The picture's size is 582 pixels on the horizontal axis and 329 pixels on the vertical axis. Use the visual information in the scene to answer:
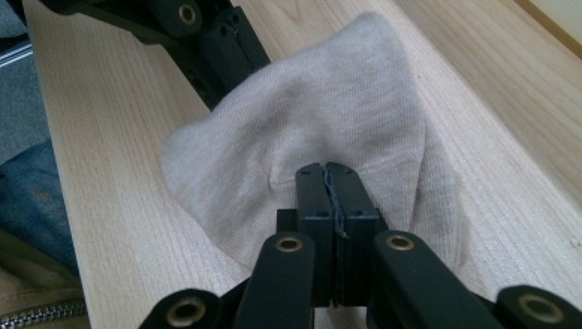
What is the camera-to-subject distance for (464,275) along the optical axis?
10.5 cm

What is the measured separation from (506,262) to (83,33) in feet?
0.699

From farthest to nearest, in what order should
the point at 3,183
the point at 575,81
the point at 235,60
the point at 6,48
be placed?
the point at 6,48, the point at 3,183, the point at 575,81, the point at 235,60

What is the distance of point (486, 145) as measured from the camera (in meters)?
0.120

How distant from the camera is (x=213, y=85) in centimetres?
10.0

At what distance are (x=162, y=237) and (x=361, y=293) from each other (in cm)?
8.5

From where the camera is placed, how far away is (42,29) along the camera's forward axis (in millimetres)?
173

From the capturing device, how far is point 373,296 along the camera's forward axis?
2.45 inches

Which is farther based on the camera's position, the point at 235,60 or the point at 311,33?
the point at 311,33

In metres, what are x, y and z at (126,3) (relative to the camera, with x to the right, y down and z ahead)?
(-0.040, -0.039, 0.079)

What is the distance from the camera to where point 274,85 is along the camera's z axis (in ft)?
0.262

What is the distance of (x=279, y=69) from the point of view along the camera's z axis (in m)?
0.080

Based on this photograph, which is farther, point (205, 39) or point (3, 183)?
point (3, 183)

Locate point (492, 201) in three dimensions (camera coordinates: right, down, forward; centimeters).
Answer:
(7.1, 1.3, 11.3)

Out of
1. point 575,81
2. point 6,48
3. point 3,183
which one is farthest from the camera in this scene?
point 6,48

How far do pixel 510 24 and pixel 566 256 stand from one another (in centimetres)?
9.7

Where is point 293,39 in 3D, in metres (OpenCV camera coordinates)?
(0.001, -0.057, 0.150)

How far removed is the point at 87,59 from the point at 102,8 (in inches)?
4.08

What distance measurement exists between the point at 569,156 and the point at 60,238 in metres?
0.272

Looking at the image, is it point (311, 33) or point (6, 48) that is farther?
point (6, 48)

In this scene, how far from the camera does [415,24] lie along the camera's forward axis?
145 mm

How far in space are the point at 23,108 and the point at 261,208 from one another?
1299 millimetres

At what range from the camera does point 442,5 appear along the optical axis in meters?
0.147
